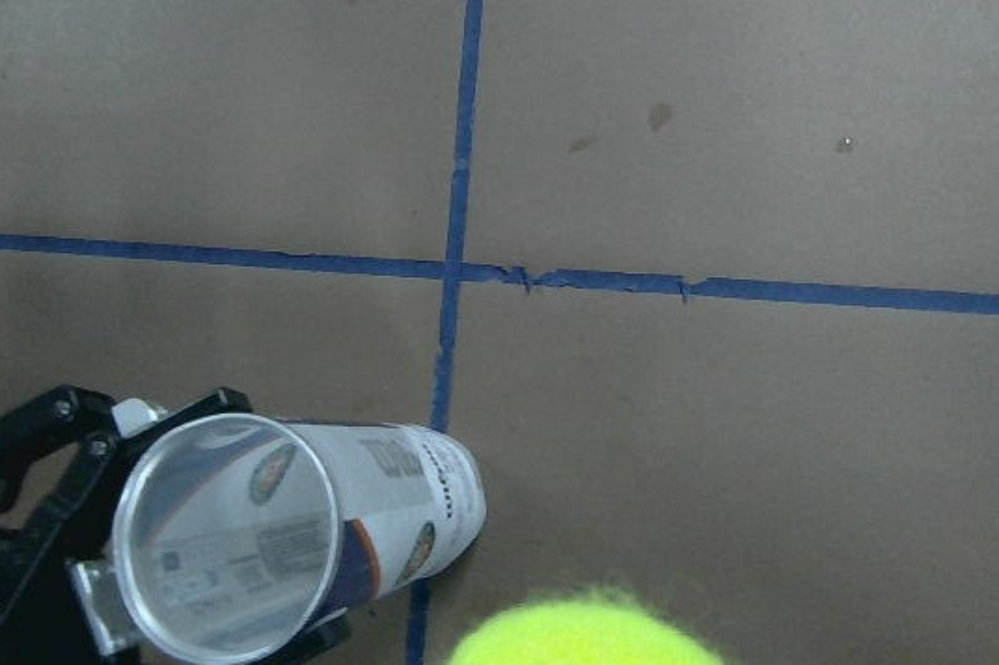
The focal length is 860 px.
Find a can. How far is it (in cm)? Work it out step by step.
Pixel: (256, 578)
Edges: (241, 413), (340, 614)
Span in the image = √((340 - 241)² + (614 - 413)²) = 224 px
Real span ≈ 7.2 cm
Distance from the camera = focal length · real span / span in the image = 860 · 7.2 / 224 = 27.6 cm
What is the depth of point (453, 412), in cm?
47.1
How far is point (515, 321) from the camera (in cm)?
46.9
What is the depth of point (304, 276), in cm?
50.2
